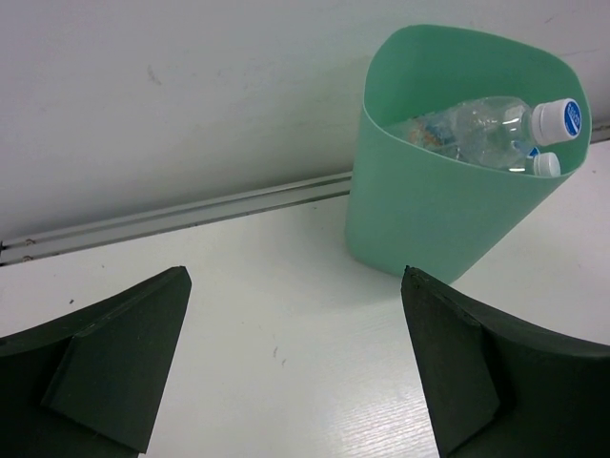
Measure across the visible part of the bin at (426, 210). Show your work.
Actual size ≈ 19.5 cm
Opposite edges: (358, 141), (571, 173)
Apparent size = √((571 - 358)² + (173 - 141)²) = 215 px
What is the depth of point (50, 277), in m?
0.52
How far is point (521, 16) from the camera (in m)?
0.52
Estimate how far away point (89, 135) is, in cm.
48.9
